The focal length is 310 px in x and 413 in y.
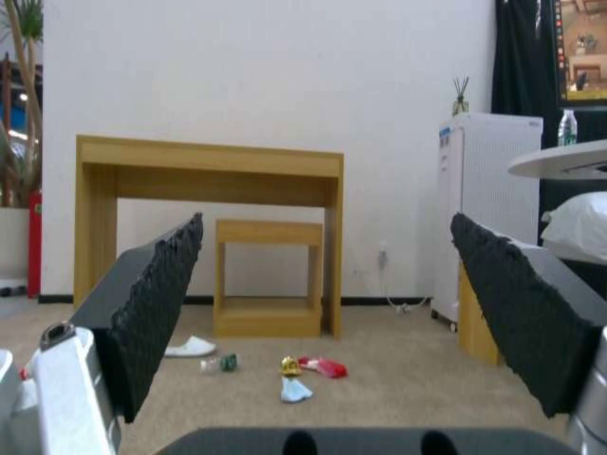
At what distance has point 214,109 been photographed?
2.162m

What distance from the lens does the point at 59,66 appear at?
202.2 cm

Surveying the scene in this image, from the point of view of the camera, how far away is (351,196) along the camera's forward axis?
2307mm

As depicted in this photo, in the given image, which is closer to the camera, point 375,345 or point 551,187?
point 375,345

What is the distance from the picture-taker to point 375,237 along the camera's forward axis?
2.335 m

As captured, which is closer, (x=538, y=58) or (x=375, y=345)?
(x=375, y=345)

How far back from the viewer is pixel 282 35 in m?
2.224

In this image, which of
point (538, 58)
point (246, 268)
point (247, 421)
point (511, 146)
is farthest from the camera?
point (538, 58)

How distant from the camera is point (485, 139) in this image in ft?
5.911

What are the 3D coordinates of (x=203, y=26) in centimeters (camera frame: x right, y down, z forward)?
(-69.7, -105.5, 214.5)

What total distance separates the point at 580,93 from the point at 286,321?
4.567ft

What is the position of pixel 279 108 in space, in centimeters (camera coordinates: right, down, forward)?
(-16.9, -64.2, 222.6)

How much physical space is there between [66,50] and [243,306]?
1.751 meters

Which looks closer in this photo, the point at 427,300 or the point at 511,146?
the point at 511,146

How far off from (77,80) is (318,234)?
180.5 centimetres

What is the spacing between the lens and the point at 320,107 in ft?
7.443

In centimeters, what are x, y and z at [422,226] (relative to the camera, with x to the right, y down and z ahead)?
(93.8, 0.4, 238.7)

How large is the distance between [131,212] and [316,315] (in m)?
1.409

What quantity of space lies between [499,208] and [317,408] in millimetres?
1472

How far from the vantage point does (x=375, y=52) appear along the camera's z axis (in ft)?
7.627

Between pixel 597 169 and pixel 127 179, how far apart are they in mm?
2318

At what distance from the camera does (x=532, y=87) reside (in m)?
2.471

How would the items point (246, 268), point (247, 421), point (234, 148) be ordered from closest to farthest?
point (247, 421) → point (234, 148) → point (246, 268)
